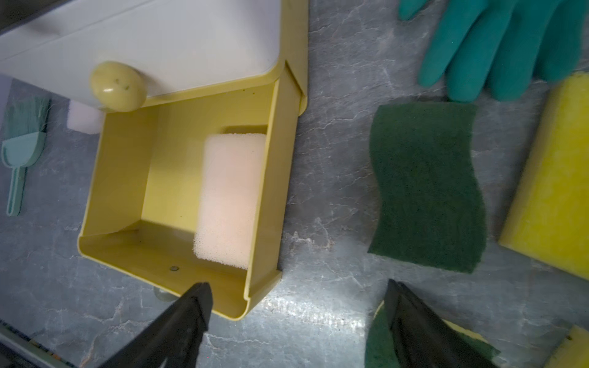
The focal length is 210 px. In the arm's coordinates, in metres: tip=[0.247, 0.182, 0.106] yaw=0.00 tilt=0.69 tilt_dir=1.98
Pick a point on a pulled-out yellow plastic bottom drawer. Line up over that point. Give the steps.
Pulled-out yellow plastic bottom drawer: pixel (142, 210)
Where the gripper would land: (330, 258)
Offset right in the picture ≈ -0.233 m
Offset up in the picture ≈ 0.040 m
Picture right, in the arm's axes = (cos(yaw), sin(yaw)) = (cos(0.00), sin(0.00)) = (1.000, 0.000)
Picture up, in the arm's axes = (-sin(yaw), cos(yaw)) = (0.000, 1.000)
Move = offset right × picture right + offset up × picture up = -0.233 × (1.000, 0.000) + 0.040 × (0.000, 1.000) = (-0.233, 0.040) m
New position = tip + move = (0.247, 0.182) + (-0.233, 0.040) = (0.014, 0.222) m
Length of the move = √((-0.233)² + 0.040²) = 0.236 m
Lined up before moving (within 0.02 m)? 0.236 ≥ 0.02, so no
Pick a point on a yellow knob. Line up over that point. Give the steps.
Yellow knob: pixel (117, 83)
Where the gripper would land: (330, 258)
Offset right in the picture ≈ -0.107 m
Offset up in the picture ≈ 0.108 m
Picture right, in the arm's axes = (cos(yaw), sin(yaw)) = (cos(0.00), sin(0.00)) = (1.000, 0.000)
Picture up, in the arm's axes = (-sin(yaw), cos(yaw)) = (0.000, 1.000)
Move = offset right × picture right + offset up × picture up = -0.107 × (1.000, 0.000) + 0.108 × (0.000, 1.000) = (-0.107, 0.108) m
New position = tip + move = (0.247, 0.182) + (-0.107, 0.108) = (0.140, 0.290) m
Length of the move = √((-0.107)² + 0.108²) = 0.152 m
Lined up before moving (within 0.02 m)? 0.152 ≥ 0.02, so no
